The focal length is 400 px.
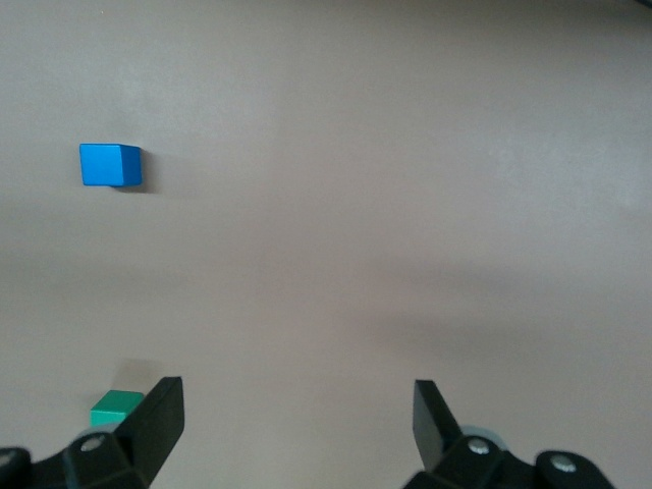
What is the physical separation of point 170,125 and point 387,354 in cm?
42.5

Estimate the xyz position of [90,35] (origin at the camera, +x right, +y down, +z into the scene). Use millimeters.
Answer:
(-293, -259, 480)

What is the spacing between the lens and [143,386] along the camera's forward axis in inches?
22.44

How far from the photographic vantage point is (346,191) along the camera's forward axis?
1.703 ft

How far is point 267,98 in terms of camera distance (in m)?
0.496

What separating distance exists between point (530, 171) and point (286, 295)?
365mm

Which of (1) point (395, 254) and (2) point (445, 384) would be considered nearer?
(1) point (395, 254)

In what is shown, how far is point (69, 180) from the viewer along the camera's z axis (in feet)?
1.684

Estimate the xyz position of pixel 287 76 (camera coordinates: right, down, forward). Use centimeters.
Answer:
(-5.1, -21.2, 49.1)

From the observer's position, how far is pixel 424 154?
51.1 cm

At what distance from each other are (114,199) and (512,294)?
21.94 inches

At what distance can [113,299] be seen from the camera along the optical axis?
54.5 centimetres

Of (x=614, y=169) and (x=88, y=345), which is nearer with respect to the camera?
(x=614, y=169)

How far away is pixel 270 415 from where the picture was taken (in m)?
0.581

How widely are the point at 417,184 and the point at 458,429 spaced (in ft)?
1.420

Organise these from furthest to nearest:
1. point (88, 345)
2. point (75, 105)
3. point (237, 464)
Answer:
point (237, 464) > point (88, 345) > point (75, 105)

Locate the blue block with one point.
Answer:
(110,164)

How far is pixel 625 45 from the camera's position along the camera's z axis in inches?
19.21
